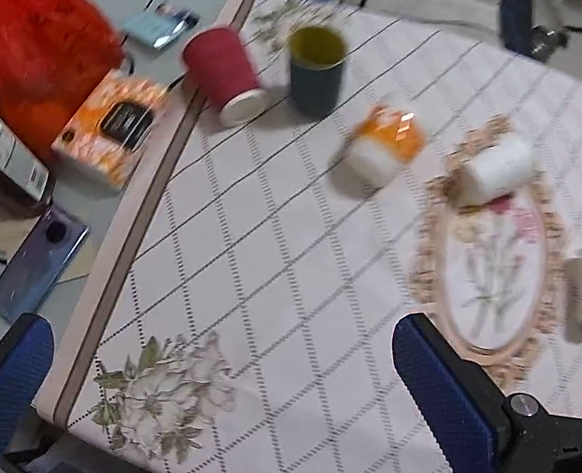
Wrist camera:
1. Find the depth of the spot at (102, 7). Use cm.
59 centimetres
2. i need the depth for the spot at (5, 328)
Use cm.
41 centimetres
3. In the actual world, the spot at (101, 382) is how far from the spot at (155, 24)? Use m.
0.51 metres
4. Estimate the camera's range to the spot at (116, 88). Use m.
0.46 metres
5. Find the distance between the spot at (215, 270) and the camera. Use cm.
44 centimetres
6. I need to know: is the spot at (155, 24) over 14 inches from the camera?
yes
